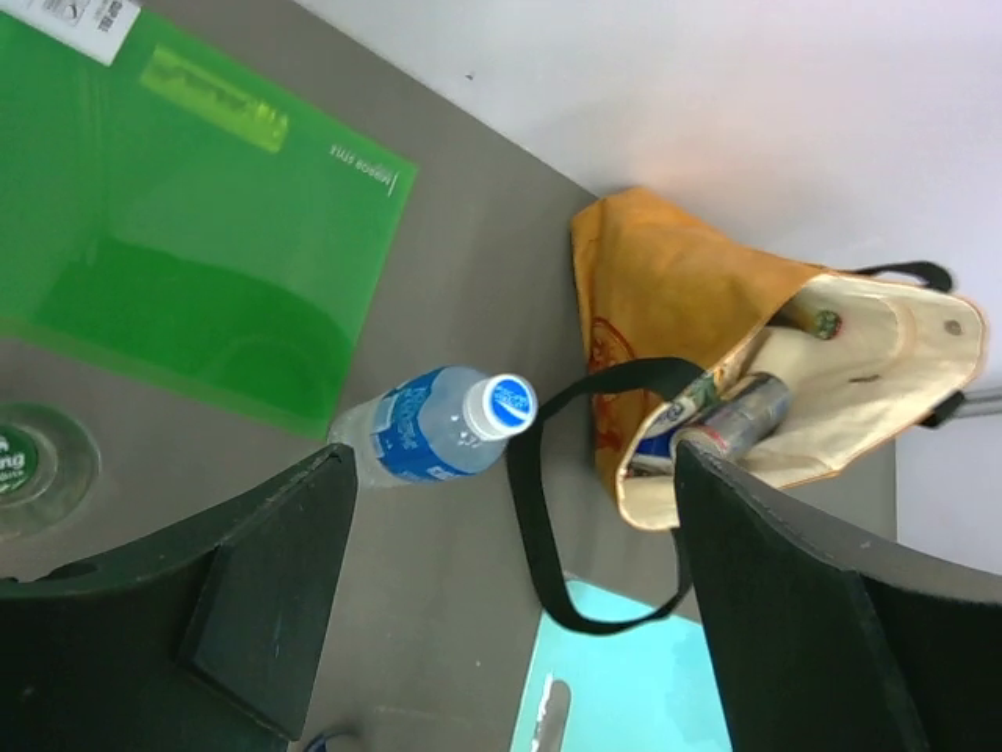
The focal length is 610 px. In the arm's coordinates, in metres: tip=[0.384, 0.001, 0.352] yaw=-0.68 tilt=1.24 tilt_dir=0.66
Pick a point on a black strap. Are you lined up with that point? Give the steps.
Black strap: at (666, 376)
Going straight down, the gripper lands at: (246, 522)
Offset right in the image ~ 0.210 m
Offset up in the image ~ 0.092 m
Image right, in the arm's axes = (cos(yaw), sin(yaw)) = (cos(-0.68), sin(-0.68)) = (0.778, -0.629)
Image up, in the arm's axes = (-sin(yaw), cos(yaw)) = (0.629, 0.778)
Move = offset right * image right + offset up * image up = 0.210 * (0.778, -0.629) + 0.092 * (0.629, 0.778) = (0.221, -0.061) m
New position = tip + move = (0.384, 0.001) + (0.221, -0.061) = (0.605, -0.060) m
Length of the move = sqrt(0.221**2 + (-0.061)**2) = 0.229 m
Lined up (within 0.02 m)? 0.229 >= 0.02, so no
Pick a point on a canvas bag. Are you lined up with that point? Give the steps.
Canvas bag: at (677, 301)
Going straight down, the gripper lands at: (246, 522)
Offset right in the image ~ 0.251 m
Offset up in the image ~ 0.162 m
Image right, in the arm's axes = (cos(yaw), sin(yaw)) = (cos(-0.68), sin(-0.68)) = (0.778, -0.629)
Image up, in the arm's axes = (-sin(yaw), cos(yaw)) = (0.629, 0.778)
Move = offset right * image right + offset up * image up = 0.251 * (0.778, -0.629) + 0.162 * (0.629, 0.778) = (0.297, -0.032) m
New position = tip + move = (0.384, 0.001) + (0.297, -0.032) = (0.681, -0.031) m
Length of the move = sqrt(0.297**2 + (-0.032)**2) = 0.299 m
Lined up (within 0.02 m)? 0.299 >= 0.02, so no
